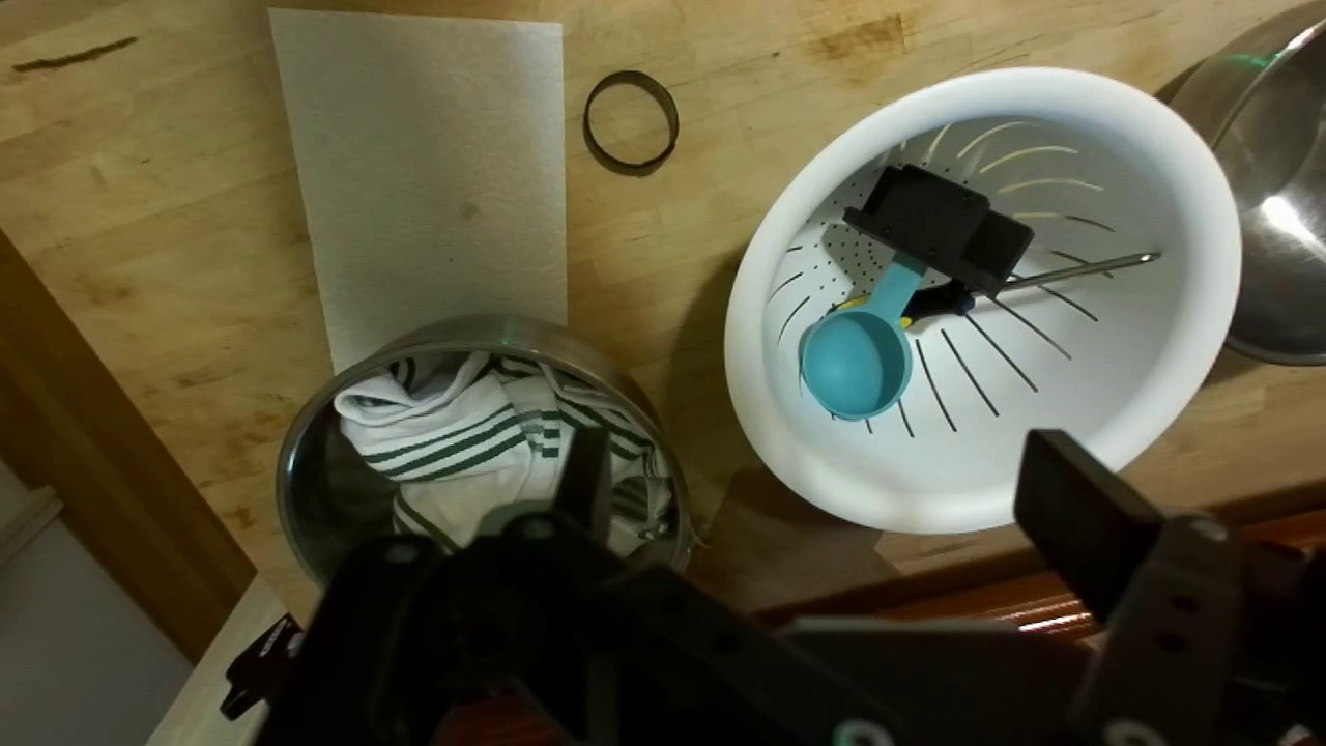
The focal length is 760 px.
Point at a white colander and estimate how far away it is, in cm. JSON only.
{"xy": [1129, 424], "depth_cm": 43.6}
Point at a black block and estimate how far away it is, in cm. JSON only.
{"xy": [923, 224], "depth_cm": 44.0}
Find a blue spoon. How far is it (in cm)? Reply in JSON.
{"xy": [856, 364], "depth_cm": 50.6}
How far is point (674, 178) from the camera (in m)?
0.515
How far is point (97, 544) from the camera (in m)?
1.690
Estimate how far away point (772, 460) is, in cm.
42.2
